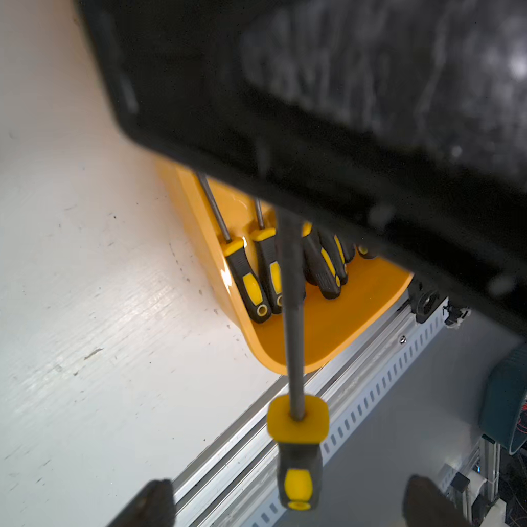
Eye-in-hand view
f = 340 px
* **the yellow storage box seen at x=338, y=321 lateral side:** right
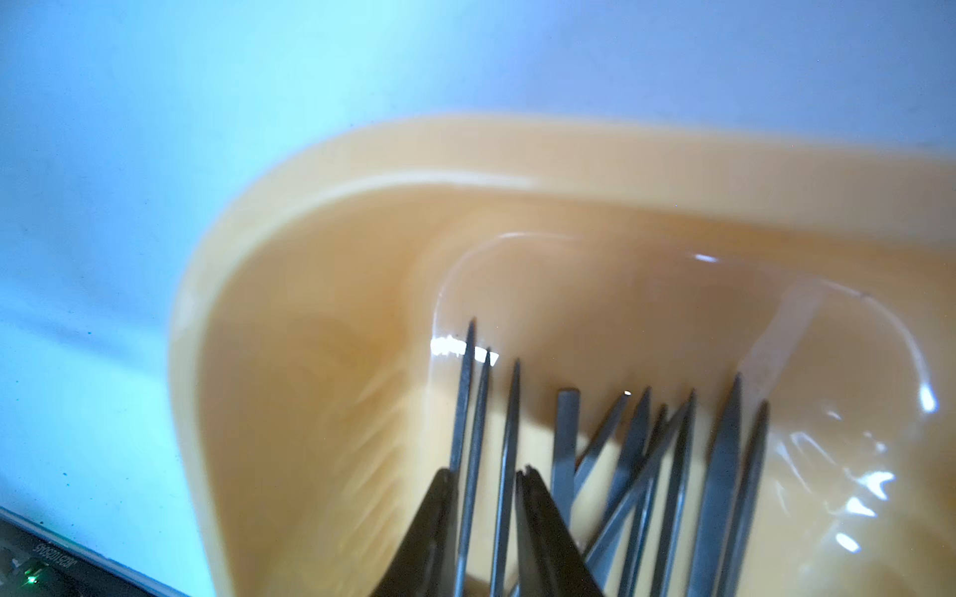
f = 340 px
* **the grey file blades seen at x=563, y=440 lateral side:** right
